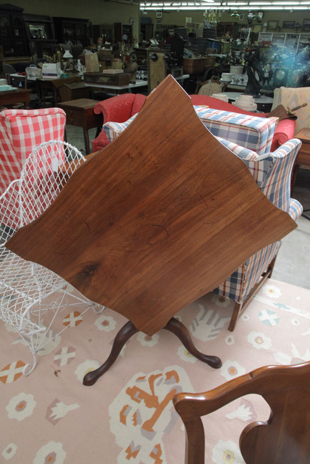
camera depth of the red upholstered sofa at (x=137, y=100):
387.2 cm.
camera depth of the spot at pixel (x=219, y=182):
117.8 cm.
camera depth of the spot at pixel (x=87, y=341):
191.4 cm.
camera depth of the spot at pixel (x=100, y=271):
137.0 cm.
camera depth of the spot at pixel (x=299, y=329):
199.4 cm.
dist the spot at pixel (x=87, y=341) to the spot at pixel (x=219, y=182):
112.1 cm.
